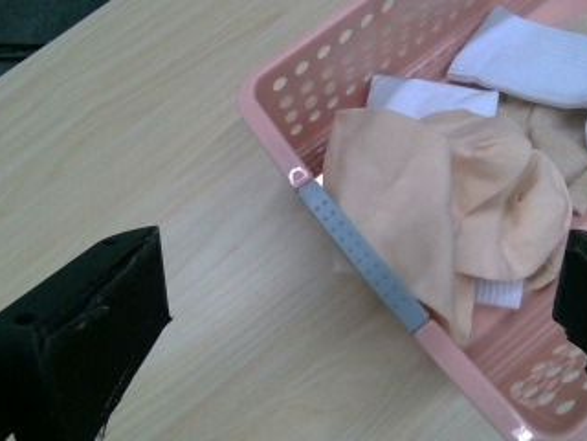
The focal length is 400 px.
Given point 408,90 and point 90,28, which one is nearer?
point 408,90

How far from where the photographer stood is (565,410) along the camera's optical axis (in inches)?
5.81

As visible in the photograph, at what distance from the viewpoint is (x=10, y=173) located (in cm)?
31.8

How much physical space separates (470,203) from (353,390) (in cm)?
12.8

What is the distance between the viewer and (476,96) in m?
0.242

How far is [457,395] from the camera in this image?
0.726ft

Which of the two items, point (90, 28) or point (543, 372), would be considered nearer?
point (543, 372)

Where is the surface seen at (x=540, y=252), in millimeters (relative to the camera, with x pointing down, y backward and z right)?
(17, -203, 132)

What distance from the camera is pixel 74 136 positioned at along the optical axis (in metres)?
0.317

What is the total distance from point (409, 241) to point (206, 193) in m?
0.156

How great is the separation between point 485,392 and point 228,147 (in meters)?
0.222

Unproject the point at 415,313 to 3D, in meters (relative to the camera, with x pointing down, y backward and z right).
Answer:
(0.038, -0.159, 0.050)

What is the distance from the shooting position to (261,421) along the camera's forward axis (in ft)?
0.780

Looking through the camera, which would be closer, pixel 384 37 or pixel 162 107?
pixel 384 37

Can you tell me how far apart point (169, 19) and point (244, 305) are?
0.242 m

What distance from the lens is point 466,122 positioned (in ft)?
0.708

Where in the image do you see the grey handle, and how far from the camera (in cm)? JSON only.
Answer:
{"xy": [362, 256], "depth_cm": 16.9}

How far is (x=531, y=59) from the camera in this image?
248 mm
